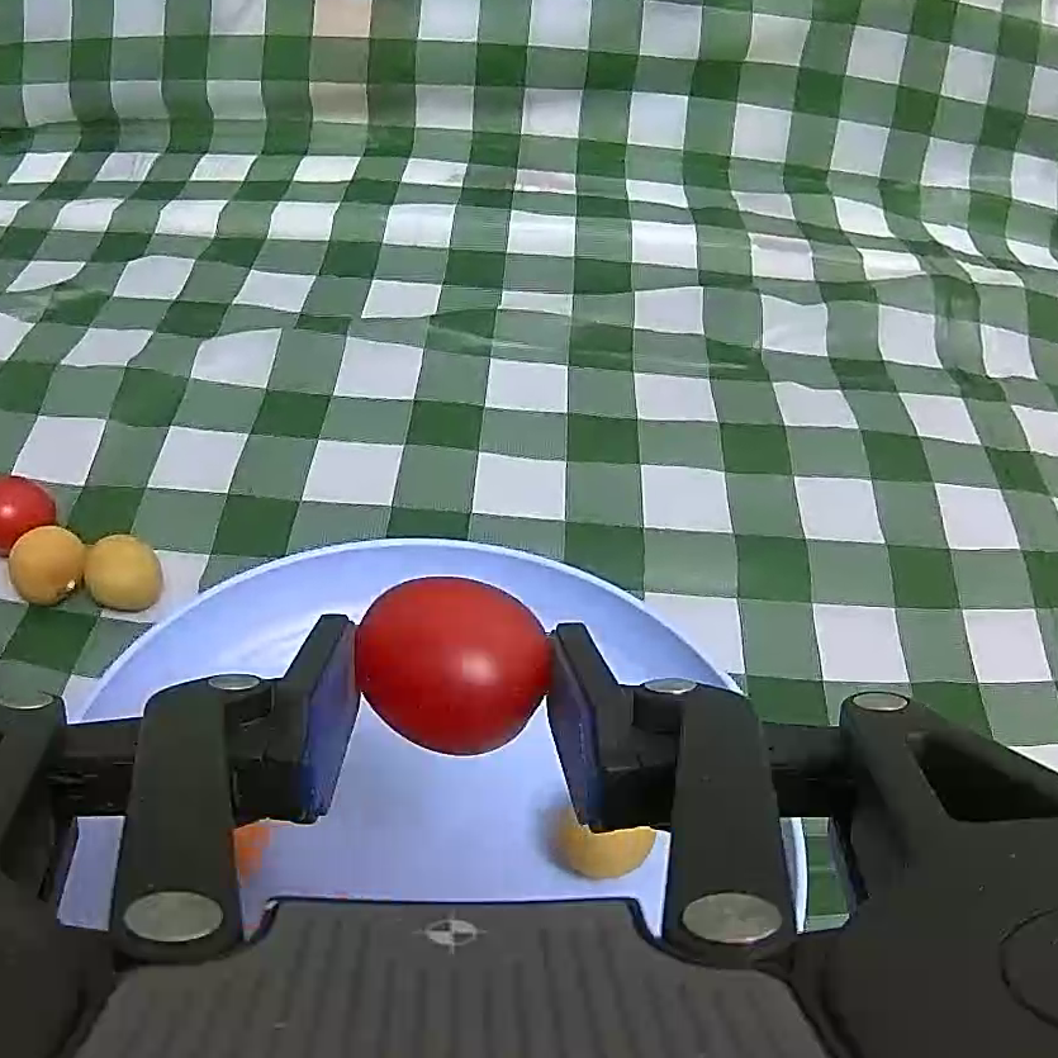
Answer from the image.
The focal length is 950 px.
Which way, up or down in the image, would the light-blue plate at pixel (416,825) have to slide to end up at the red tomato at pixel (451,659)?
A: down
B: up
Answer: B
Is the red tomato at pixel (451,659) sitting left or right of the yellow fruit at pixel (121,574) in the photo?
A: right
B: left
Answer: A
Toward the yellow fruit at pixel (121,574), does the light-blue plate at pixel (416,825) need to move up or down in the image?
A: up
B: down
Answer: A
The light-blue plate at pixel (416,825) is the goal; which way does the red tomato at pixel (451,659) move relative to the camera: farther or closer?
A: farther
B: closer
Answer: A
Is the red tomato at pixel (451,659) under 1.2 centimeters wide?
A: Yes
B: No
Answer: B
